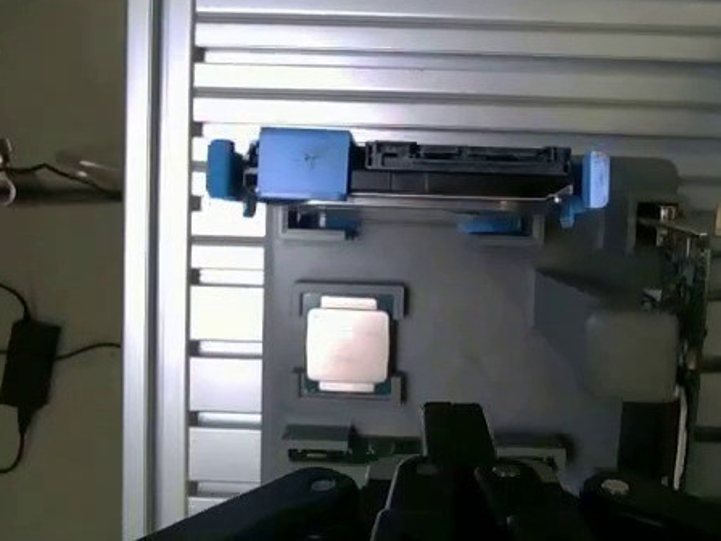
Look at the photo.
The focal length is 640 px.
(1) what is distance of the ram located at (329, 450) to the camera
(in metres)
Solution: 0.326 metres
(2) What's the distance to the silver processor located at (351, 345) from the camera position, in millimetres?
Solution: 328 millimetres
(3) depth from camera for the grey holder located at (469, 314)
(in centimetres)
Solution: 33.5 centimetres
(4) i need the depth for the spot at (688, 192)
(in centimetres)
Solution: 32.9 centimetres
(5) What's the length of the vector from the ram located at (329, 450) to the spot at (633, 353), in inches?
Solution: 7.0 inches
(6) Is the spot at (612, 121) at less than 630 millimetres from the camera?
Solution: Yep
